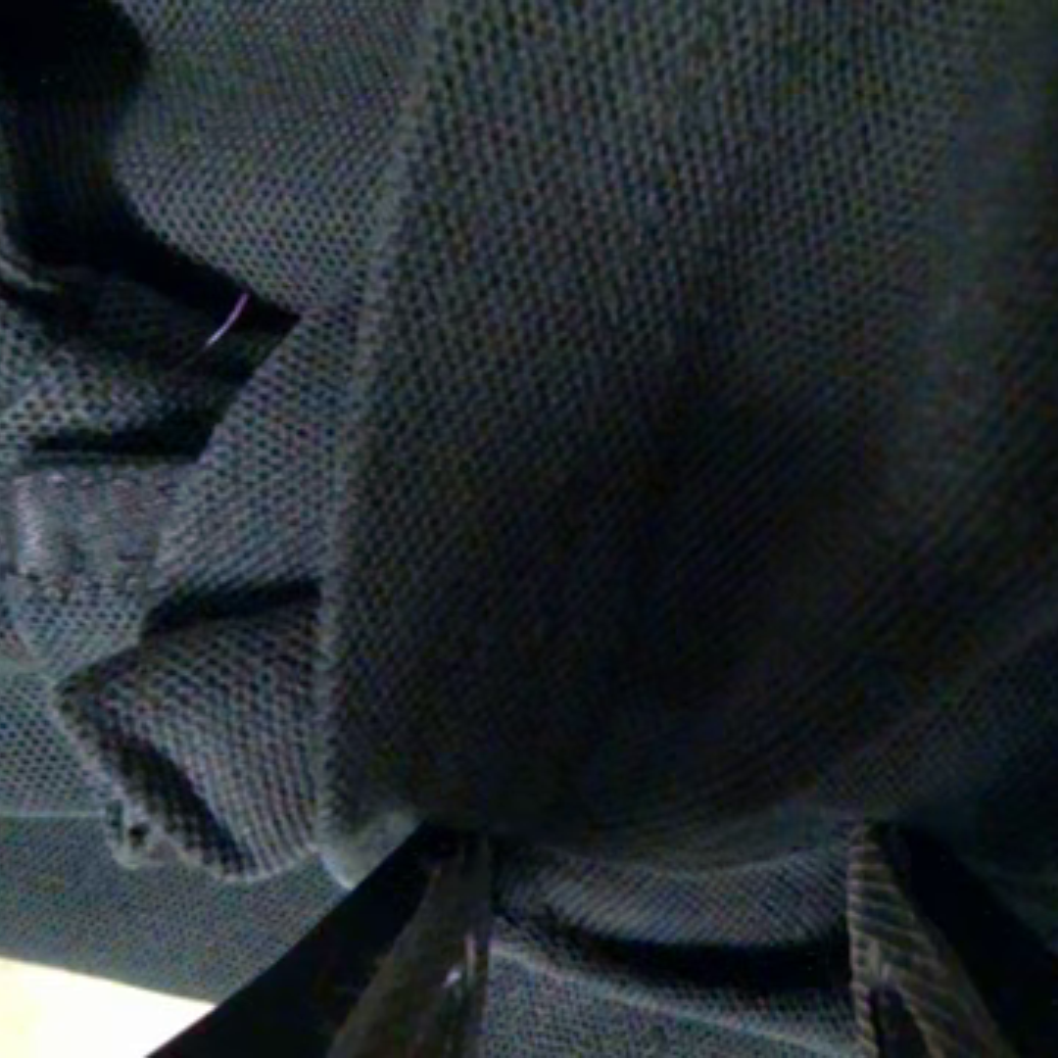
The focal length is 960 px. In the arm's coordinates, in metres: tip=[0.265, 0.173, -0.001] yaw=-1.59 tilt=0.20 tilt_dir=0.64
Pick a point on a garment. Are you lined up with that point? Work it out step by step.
Garment: at (889, 412)
Spot straight below the gripper: (665, 874)
Gap right in the picture ≈ 0.017 m
Gap up in the picture ≈ 0.048 m
Picture right, in the arm's axes = (cos(yaw), sin(yaw)) = (cos(-1.59), sin(-1.59)) = (-0.019, -1.000)
Picture up, in the arm's axes = (-sin(yaw), cos(yaw)) = (1.000, -0.019)
Move = gap right × picture right + gap up × picture up = 0.017 × (-0.019, -1.000) + 0.048 × (1.000, -0.019) = (0.048, -0.018) m
Target = tip + move = (0.265, 0.173) + (0.048, -0.018) = (0.313, 0.155) m
Length of the move = √(0.048² + (-0.018)²) = 0.051 m
Lined up (within 0.02 m)? 0.051 ≥ 0.02, so no
